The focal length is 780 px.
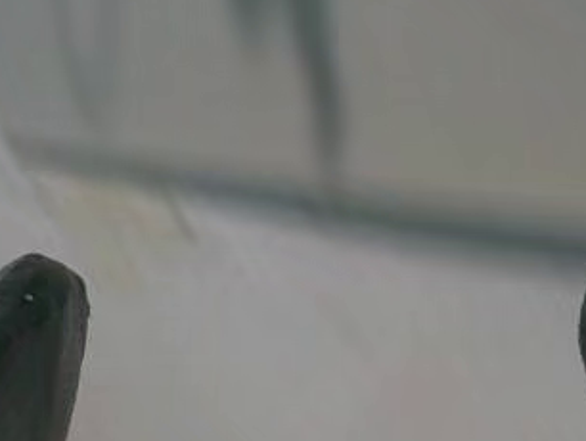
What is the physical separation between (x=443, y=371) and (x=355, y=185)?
0.047 meters

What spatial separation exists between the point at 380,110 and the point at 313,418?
10.6cm

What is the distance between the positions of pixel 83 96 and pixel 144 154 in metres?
0.026

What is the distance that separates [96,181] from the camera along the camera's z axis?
0.793 feet

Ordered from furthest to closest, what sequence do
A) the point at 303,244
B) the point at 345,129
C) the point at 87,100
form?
the point at 87,100, the point at 303,244, the point at 345,129

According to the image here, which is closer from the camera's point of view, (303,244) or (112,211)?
(303,244)

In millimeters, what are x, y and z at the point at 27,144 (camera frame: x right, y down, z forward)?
(-90, -26, 264)

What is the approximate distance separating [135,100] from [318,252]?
0.066 metres

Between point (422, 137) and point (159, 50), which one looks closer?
point (422, 137)

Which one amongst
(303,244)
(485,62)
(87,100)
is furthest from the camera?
(87,100)

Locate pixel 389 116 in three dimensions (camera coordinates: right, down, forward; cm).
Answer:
(1.8, -2.0, 14.8)

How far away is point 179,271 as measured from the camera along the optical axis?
0.768 ft

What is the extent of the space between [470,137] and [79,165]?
0.145 metres

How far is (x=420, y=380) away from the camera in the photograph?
180 millimetres

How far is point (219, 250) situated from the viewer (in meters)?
0.214

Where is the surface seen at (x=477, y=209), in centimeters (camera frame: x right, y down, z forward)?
(3.4, -0.2, 14.4)

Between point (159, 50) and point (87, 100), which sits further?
point (87, 100)

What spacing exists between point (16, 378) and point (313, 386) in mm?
147

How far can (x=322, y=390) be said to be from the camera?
211 millimetres

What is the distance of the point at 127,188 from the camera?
9.12 inches

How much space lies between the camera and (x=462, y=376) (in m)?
0.169

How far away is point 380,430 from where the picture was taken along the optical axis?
0.200 metres

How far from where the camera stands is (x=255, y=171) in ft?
0.608
